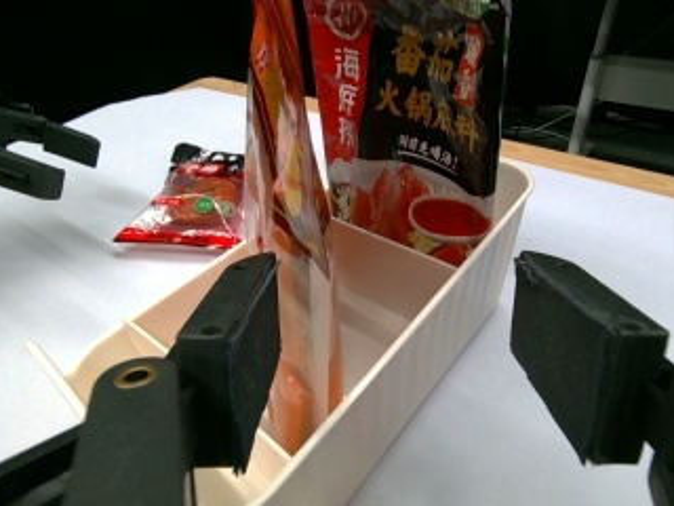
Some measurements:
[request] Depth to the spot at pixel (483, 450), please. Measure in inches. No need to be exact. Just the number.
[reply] 9
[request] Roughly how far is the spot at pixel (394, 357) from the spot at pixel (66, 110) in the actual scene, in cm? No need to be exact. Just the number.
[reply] 141
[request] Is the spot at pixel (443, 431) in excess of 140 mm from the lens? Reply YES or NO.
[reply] YES
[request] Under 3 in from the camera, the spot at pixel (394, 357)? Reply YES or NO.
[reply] NO
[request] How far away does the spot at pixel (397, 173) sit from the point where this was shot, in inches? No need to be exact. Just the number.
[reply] 10
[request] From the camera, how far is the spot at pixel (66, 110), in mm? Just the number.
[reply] 1278
